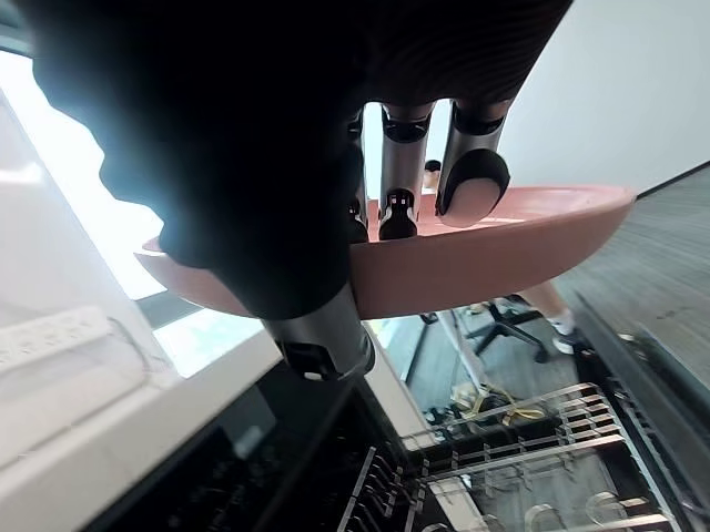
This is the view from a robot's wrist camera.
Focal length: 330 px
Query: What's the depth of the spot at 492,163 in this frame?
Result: About 125 mm.
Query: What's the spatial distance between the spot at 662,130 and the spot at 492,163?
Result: About 2579 mm.
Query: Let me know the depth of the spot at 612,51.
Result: About 1818 mm.
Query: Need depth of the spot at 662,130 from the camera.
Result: About 1860 mm.
